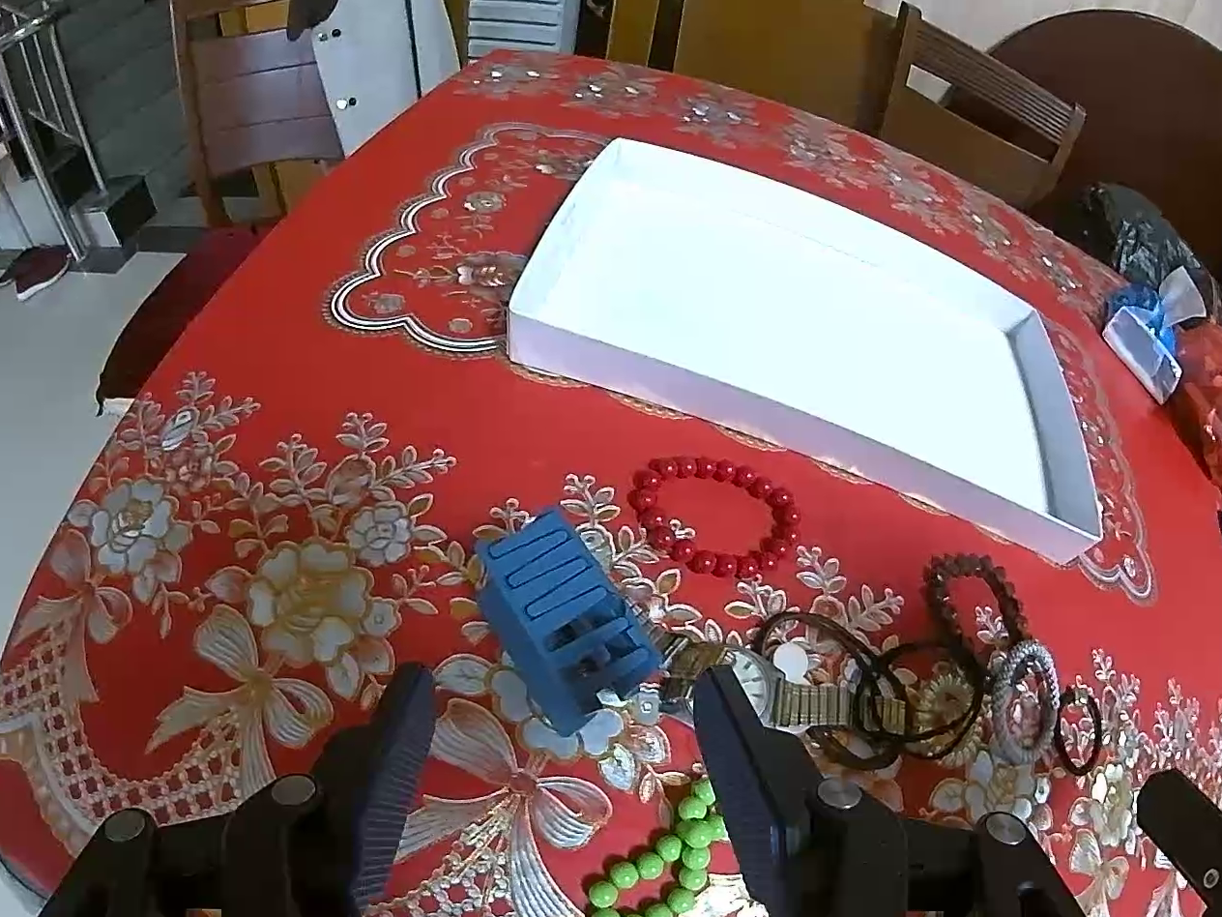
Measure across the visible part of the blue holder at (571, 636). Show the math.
Real size: about 5.5 cm
Edges: (505, 537), (605, 689)
Size in pixels = sqrt((605 - 505)^2 + (689 - 537)^2) = 182 px
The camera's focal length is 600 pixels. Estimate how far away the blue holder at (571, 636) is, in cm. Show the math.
Distance = focal length * real size / size in pixels = 600 * 5.5 / 182 = 18.1 cm
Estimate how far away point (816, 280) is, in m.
0.330
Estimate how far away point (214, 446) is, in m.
0.242
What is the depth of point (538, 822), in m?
0.186
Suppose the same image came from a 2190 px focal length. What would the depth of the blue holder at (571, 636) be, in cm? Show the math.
Distance = focal length * real size / size in pixels = 2190 * 5.5 / 182 = 66.2 cm
